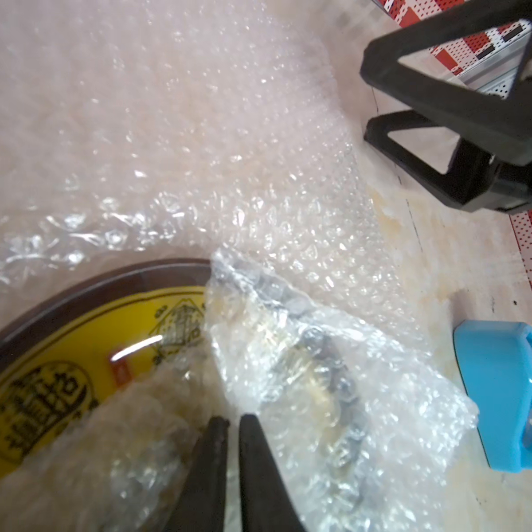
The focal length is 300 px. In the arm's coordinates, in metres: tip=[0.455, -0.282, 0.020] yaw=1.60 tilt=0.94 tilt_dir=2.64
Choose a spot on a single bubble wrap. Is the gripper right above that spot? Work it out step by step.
Single bubble wrap: at (260, 207)
Going straight down, the gripper lands at: (226, 431)
Gap right in the picture ≈ 0.021 m
Gap up in the picture ≈ 0.082 m
Picture right, in the arm's axes = (cos(yaw), sin(yaw)) = (cos(1.60), sin(1.60)) = (-0.029, 1.000)
Picture up, in the arm's axes = (-sin(yaw), cos(yaw)) = (-1.000, -0.029)
Move = gap right * picture right + gap up * picture up = 0.021 * (-0.029, 1.000) + 0.082 * (-1.000, -0.029) = (-0.083, 0.019) m
Goal = tip + move = (0.455, -0.282) + (-0.083, 0.019) = (0.372, -0.263) m
Distance to move = sqrt((-0.083)^2 + 0.019^2) = 0.085 m
Lined up (within 0.02 m)? 0.085 >= 0.02, so no
